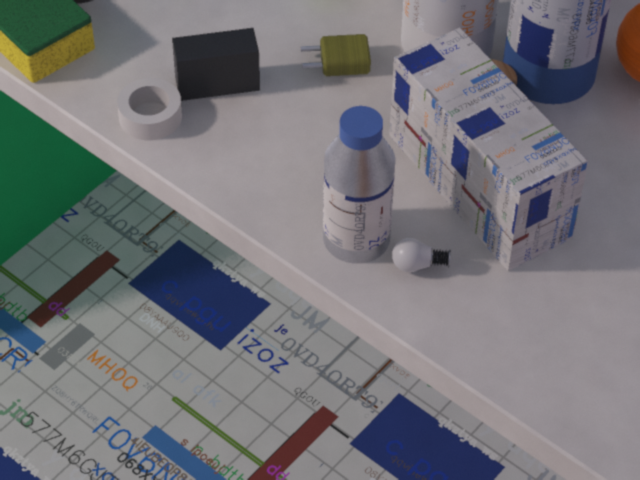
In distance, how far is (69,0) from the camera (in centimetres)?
135.6

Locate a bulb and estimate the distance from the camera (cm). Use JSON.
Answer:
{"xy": [418, 255], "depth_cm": 121.6}

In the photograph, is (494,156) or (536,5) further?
(536,5)

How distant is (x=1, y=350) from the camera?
7.416 ft

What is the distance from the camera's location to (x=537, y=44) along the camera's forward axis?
1294 mm

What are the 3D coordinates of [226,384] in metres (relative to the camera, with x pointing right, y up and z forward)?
(-0.124, -0.192, 2.230)

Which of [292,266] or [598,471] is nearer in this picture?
[598,471]

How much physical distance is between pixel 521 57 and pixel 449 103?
0.410 feet

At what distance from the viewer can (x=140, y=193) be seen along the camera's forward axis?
243.4 centimetres

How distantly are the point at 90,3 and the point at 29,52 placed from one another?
10.7cm

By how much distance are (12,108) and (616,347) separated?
1184mm

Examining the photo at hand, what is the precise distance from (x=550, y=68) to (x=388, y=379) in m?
0.986

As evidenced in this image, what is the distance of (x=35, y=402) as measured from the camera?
2209 millimetres

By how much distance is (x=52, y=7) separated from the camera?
135.1cm

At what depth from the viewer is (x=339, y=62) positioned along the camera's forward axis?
4.404 ft

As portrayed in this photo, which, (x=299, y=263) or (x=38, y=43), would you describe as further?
(x=38, y=43)

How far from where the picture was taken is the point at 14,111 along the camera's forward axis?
2184 millimetres

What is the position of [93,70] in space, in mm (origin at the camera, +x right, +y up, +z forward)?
(-183, 137, 1358)
